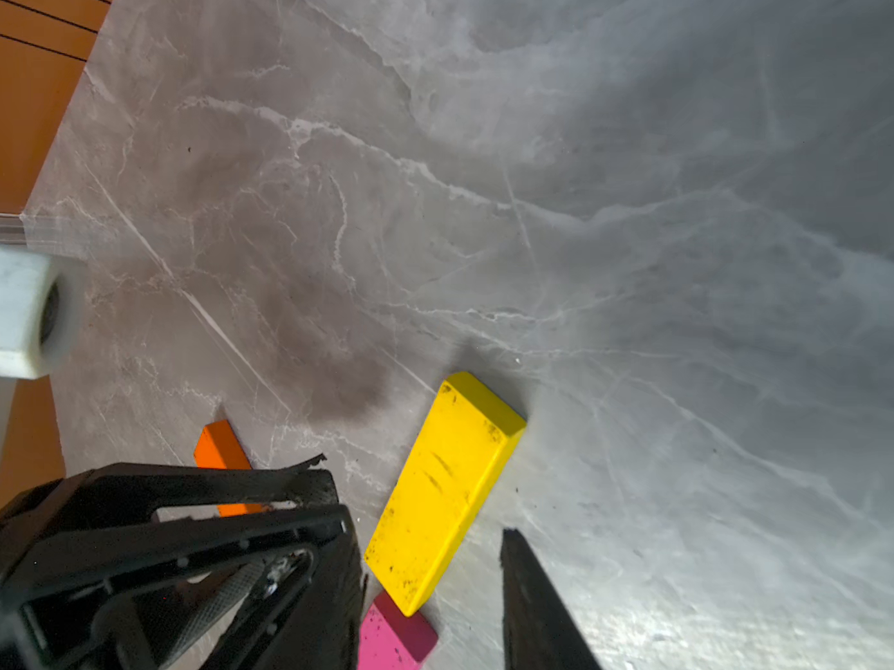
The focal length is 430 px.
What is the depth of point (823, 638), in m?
0.10
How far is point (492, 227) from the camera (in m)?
0.15
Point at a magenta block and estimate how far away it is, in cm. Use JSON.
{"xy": [396, 640], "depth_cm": 17.6}
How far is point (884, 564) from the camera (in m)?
0.10
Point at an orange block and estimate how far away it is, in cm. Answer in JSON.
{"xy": [220, 452], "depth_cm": 25.8}
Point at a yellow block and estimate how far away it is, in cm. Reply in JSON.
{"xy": [473, 428], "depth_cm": 14.4}
